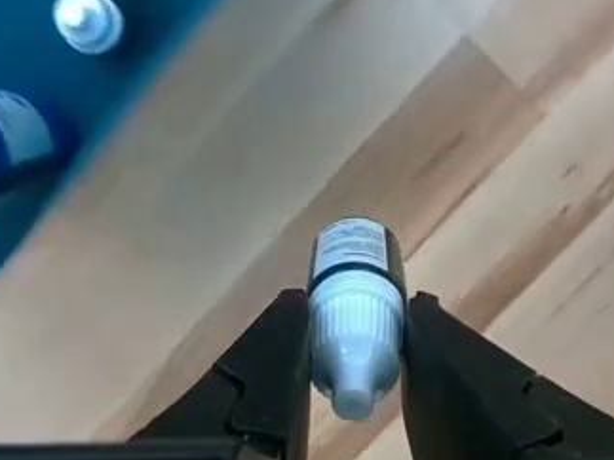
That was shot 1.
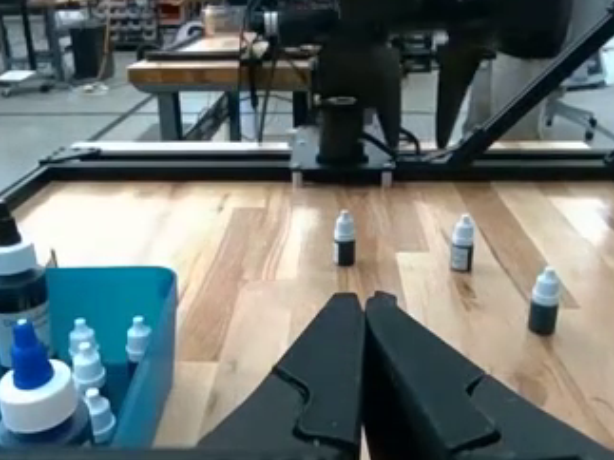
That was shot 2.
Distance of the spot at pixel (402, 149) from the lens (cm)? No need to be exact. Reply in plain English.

Roughly 85 cm from the viewpoint.

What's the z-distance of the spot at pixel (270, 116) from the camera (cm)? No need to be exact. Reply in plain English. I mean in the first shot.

Somewhere near 22 cm.

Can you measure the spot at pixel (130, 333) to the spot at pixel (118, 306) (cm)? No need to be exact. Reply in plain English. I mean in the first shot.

About 1 cm, straight-line.

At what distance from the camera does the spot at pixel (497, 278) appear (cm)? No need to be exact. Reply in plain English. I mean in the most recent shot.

It's roughly 54 cm from the lens.

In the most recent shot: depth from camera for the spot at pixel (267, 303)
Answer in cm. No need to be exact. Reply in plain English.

The spot at pixel (267, 303) sits about 51 cm away.

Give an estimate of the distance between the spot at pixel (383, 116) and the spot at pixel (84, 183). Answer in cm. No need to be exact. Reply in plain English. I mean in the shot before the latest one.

I get 11 cm.

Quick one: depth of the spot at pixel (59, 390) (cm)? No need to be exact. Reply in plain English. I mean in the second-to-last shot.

24 cm.

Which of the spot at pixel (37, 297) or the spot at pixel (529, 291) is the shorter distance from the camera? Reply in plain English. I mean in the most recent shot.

Closer: the spot at pixel (37, 297)

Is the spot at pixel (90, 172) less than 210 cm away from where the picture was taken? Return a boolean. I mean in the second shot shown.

true

